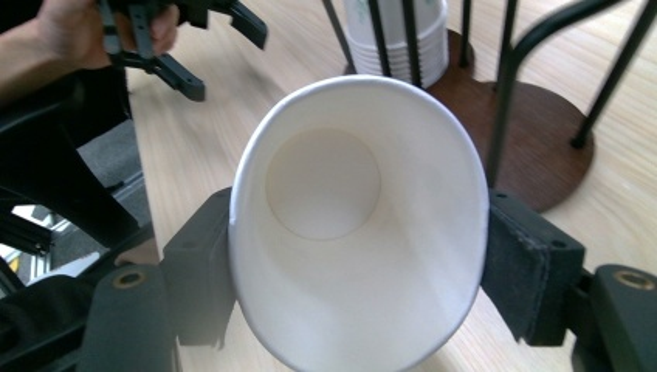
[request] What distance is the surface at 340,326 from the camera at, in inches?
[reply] 3.6 inches
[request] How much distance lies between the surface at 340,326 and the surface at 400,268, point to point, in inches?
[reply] 1.1 inches
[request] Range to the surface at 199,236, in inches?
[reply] 2.8 inches
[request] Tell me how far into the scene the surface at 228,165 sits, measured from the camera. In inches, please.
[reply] 11.6 inches
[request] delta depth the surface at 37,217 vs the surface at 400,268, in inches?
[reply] 52.4 inches
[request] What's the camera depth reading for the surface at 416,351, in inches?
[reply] 3.2 inches
